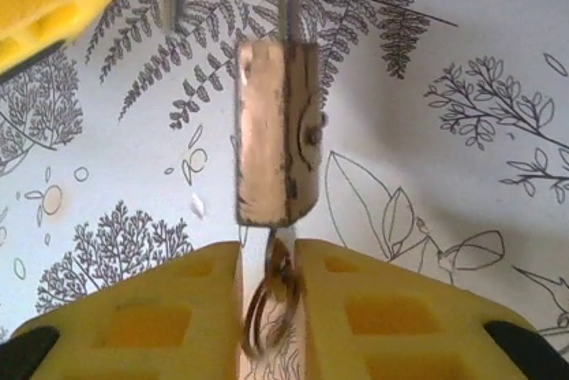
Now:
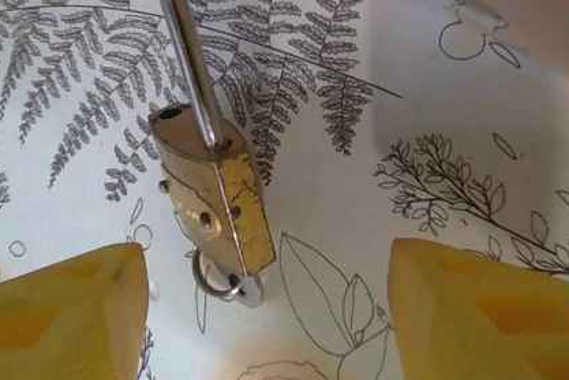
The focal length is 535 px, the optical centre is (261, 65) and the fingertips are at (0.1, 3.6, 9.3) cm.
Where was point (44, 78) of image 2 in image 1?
[130, 26]
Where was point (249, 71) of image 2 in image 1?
[315, 11]
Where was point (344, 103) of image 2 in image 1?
[402, 33]
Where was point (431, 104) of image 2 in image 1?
[486, 30]
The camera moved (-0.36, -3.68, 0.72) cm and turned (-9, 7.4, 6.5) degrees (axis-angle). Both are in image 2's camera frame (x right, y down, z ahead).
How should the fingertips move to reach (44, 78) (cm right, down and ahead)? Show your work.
Match in image 1: (130, 26)
Lens distortion: small
With the camera's turn undone = (130, 26) rotated by (9, -7.4, -6.5) degrees = (41, -43)
Shift in y = -43 - 78 = -121 px
Pixels from centre = -43 - 65 = -108 px
Depth = (focal length × move down - pixels from centre × move ahead) / shift = (535 × (-3.68) - (-108) × 0.72) / (-121) = (-1968.8 - (-77.76)) / (-121) = -1891.04 / (-121) = 15.6 cm
Right of the camera = (x - centre x) × depth / focal length = (44 - 261) × 15.6 / 535 = -6.3 cm
Down from the camera = (y - centre y) × depth / focal length = (78 - 65) × 15.6 / 535 = 0.4 cm
From the fingertips = (right, down, depth) - fingertips = (-6.3, 0.4, 15.6) - (0.1, 3.6, 9.3) = (-6.4, -3.2, 6.3) cm
If I closed now, would that point be between the fingertips? no
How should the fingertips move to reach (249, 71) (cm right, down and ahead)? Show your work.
Match in image 1: (315, 11)
Lens distortion: small
With the camera's turn undone = (315, 11) rotated by (9, -7.4, -6.5) degrees = (235, -78)
Shift in y = -78 - 71 = -149 px
Pixels from centre = -78 - 65 = -143 px
Depth = (focal length × move down - pixels from centre × move ahead) / shift = (535 × (-3.68) - (-143) × 0.72) / (-149) = (-1968.8 - (-102.96)) / (-149) = -1865.84 / (-149) = 12.5 cm
Right of the camera = (x - centre x) × depth / focal length = (249 - 261) × 12.5 / 535 = -0.3 cm
Down from the camera = (y - centre y) × depth / focal length = (71 - 65) × 12.5 / 535 = 0.1 cm
From the fingertips = (right, down, depth) - fingertips = (-0.3, 0.1, 12.5) - (0.1, 3.6, 9.3) = (-0.4, -3.5, 3.2) cm
If I closed now, would that point be between the fingertips? no
